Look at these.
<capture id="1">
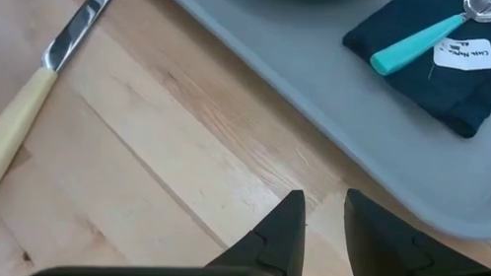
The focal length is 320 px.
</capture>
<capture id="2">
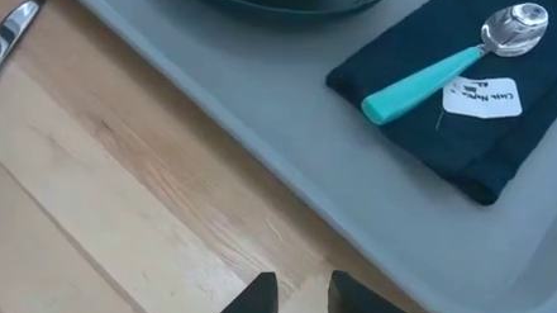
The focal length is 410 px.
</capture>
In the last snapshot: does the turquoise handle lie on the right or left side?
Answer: right
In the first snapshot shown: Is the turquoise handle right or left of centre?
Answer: right
